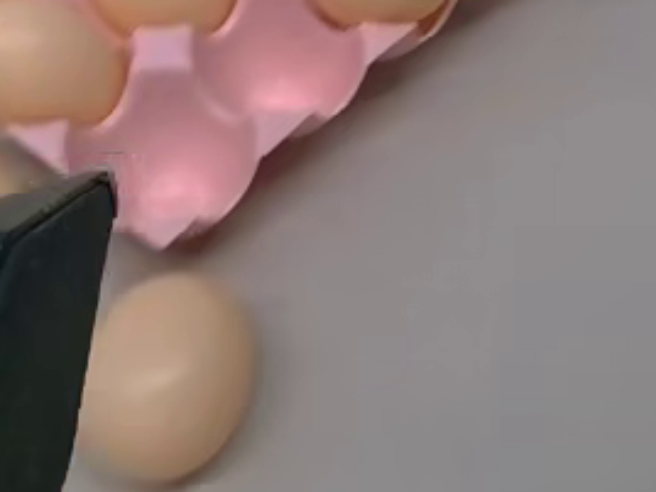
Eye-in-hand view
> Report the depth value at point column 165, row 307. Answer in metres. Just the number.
0.214
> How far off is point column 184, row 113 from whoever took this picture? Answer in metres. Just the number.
0.269
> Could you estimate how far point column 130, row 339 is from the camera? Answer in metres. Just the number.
0.207
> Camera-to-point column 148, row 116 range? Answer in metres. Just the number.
0.267
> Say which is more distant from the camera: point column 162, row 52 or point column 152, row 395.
point column 162, row 52
